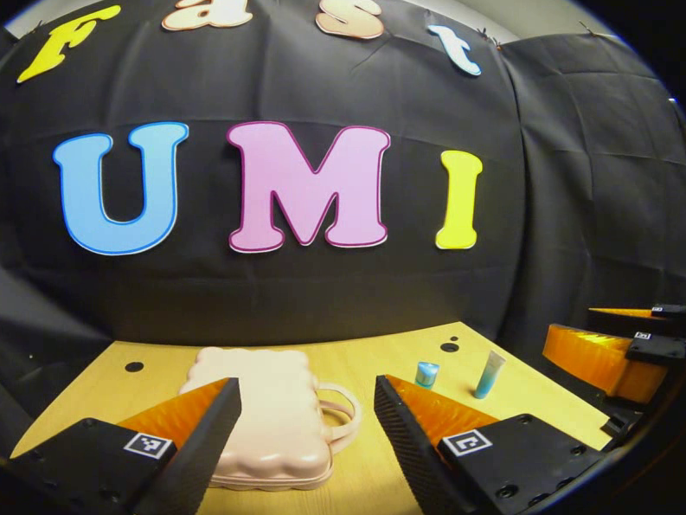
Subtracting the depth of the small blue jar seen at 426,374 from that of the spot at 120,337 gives 0.128 meters.
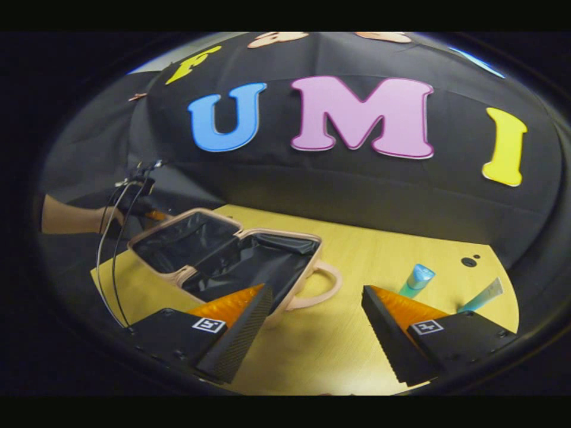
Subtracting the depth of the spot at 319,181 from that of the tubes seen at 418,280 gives -0.319 meters.
